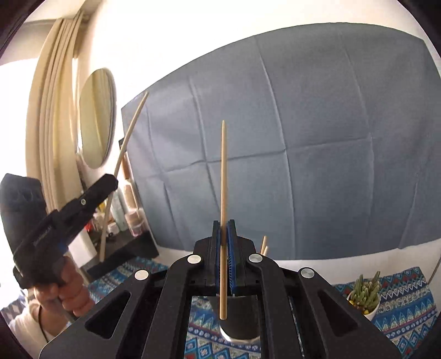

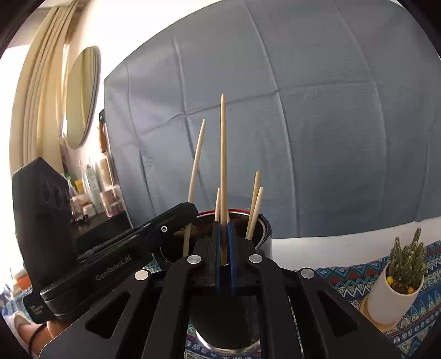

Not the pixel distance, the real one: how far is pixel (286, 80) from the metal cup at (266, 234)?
11.0in
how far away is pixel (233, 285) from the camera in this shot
2.6in
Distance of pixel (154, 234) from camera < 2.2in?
No
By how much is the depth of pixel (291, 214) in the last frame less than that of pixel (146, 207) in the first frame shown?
12.9in
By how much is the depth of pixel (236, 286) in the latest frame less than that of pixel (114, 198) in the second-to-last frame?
25.7in
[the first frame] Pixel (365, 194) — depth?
11.1in
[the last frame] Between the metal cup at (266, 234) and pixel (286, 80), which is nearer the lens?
The metal cup at (266, 234)
